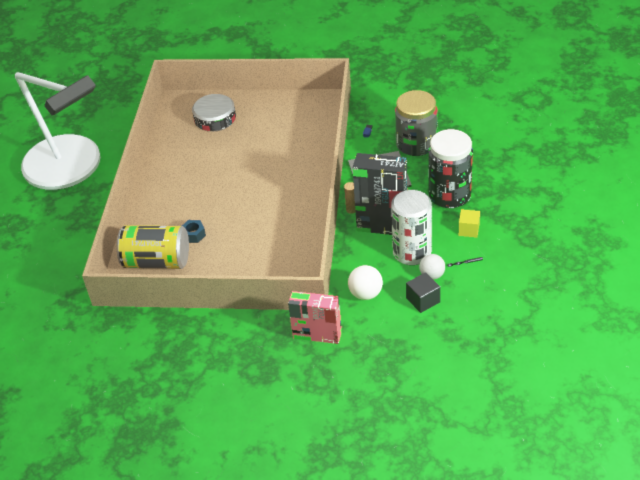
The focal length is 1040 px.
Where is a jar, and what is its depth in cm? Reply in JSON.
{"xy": [415, 122], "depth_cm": 191.6}
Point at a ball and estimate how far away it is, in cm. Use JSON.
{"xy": [365, 282], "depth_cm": 169.6}
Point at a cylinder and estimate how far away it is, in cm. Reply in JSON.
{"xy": [349, 197], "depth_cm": 185.4}
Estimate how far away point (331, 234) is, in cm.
179.2
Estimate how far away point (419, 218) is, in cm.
170.0
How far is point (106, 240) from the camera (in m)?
1.821
